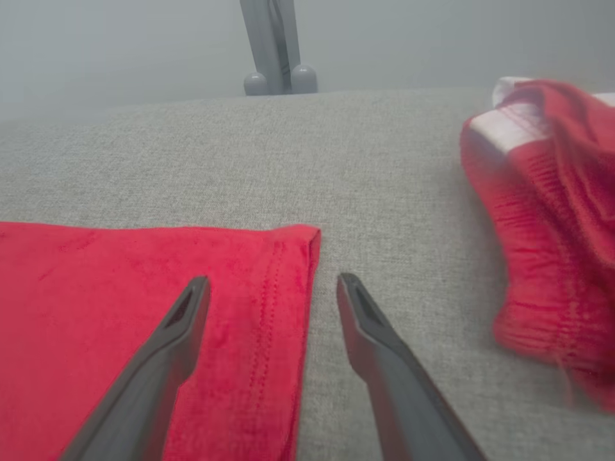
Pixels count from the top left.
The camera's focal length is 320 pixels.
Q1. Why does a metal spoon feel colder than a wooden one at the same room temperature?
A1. Metal conducts heat away from your hand faster than wood does.

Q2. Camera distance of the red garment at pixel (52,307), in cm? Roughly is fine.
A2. 13 centimetres, roughly.

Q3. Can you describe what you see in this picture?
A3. Two dark gripper fingers reach over a grey textured surface, with a flat piece of red fabric on the left and a bunched-up red and white cloth on the right.

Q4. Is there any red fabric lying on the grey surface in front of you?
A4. Yes, there is red fabric lying on the grey surface.

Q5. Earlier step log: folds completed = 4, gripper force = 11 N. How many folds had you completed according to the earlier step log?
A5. 4 folds

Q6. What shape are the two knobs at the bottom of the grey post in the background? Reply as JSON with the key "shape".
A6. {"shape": "round"}

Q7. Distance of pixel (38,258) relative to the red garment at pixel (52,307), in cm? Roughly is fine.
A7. It comes to 4 centimetres.

